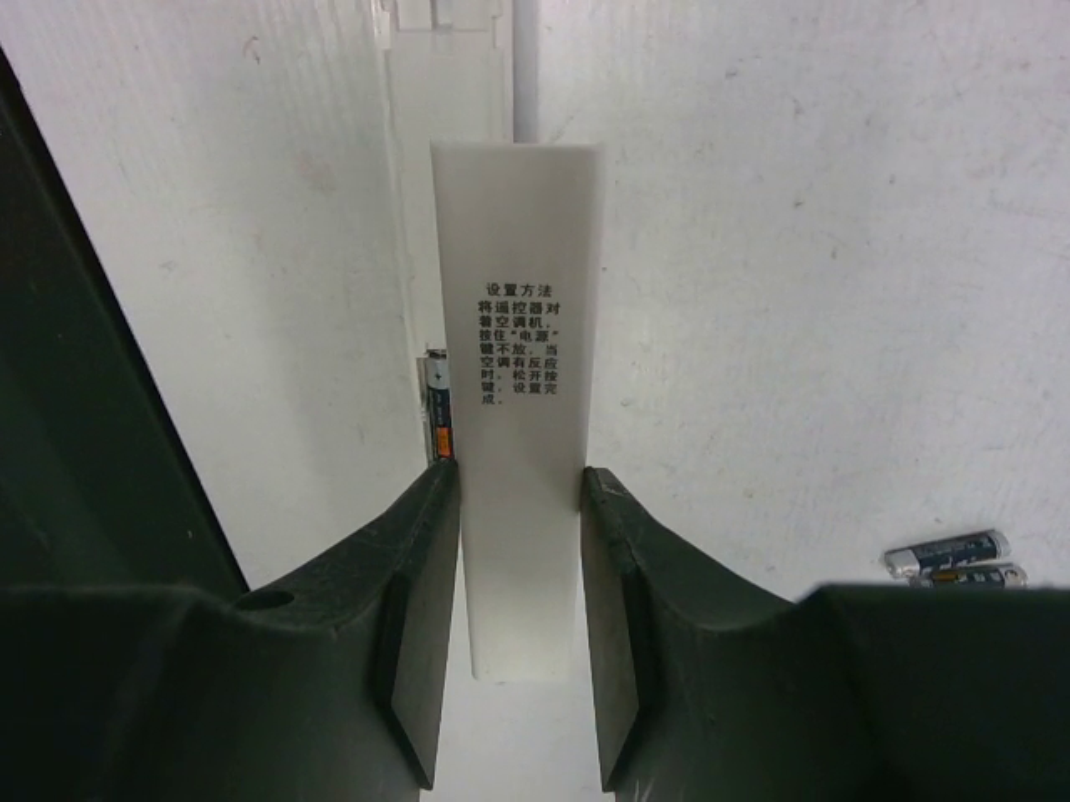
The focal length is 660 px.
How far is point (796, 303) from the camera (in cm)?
19.4
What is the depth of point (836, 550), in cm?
25.4
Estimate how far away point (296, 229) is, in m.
0.178
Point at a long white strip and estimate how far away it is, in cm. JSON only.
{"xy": [519, 208], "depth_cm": 11.1}
